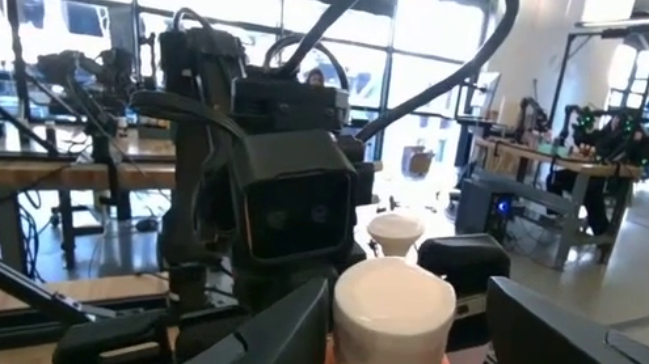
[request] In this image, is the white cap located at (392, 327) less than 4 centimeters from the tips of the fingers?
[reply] yes
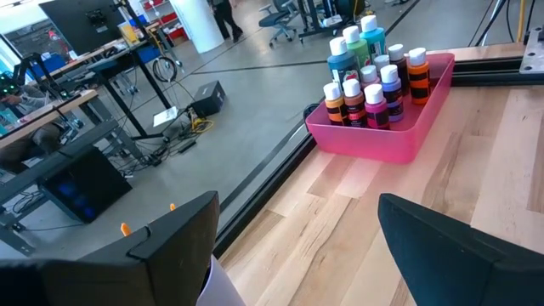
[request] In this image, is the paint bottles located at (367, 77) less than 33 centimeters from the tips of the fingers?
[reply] no
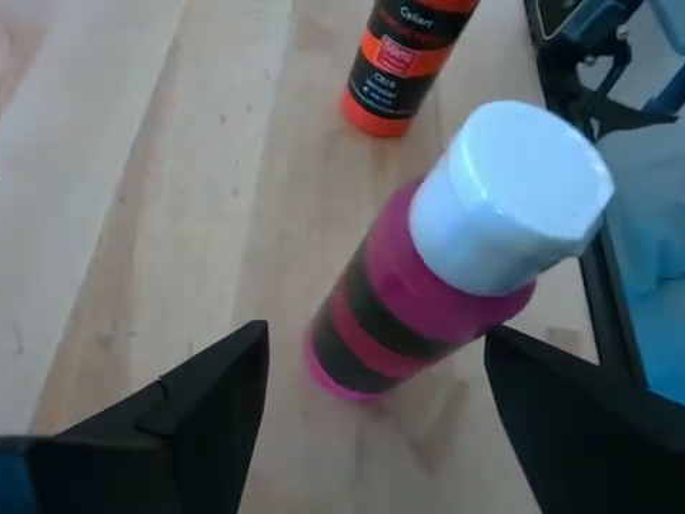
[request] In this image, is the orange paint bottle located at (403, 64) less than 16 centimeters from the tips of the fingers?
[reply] yes
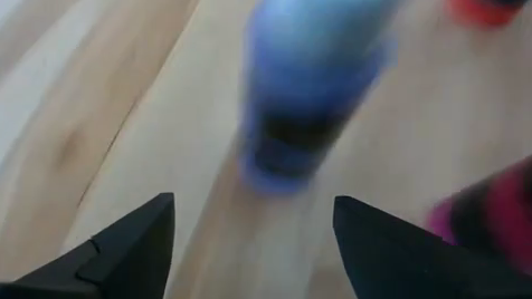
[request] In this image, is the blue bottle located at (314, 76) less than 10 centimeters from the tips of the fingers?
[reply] yes
